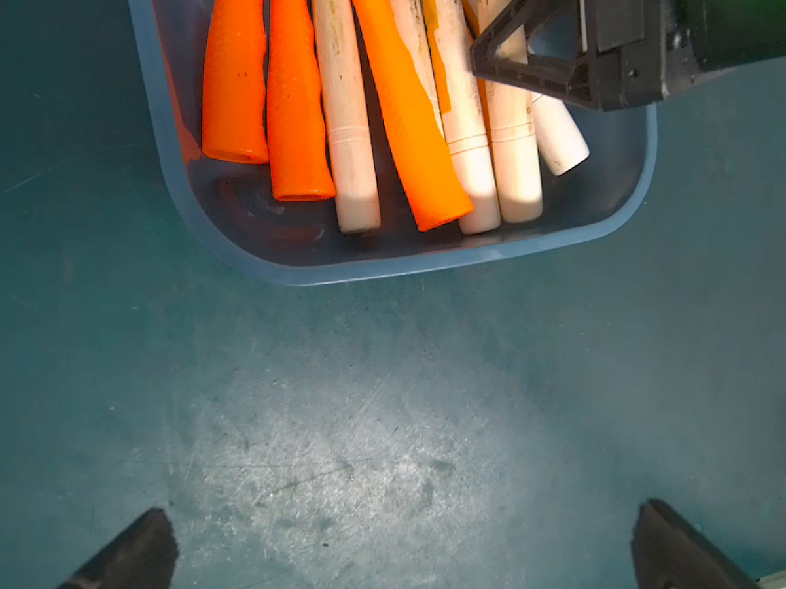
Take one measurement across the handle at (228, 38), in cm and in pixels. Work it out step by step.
Actual size ≈ 2.8 cm
Endpoints: (207, 39), (265, 38)
Apparent size = √((265 − 207)² + (39 − 38)²) = 58 px
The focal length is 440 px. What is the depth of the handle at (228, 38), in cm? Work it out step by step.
Distance = focal length × actual size ÷ apparent size = 440 × 2.8 ÷ 58 = 21.2 cm
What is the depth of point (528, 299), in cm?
30.4
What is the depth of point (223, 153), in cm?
22.0
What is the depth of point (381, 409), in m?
0.272
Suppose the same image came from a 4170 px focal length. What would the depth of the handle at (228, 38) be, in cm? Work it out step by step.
Distance = focal length × actual size ÷ apparent size = 4170 × 2.8 ÷ 58 = 201.3 cm
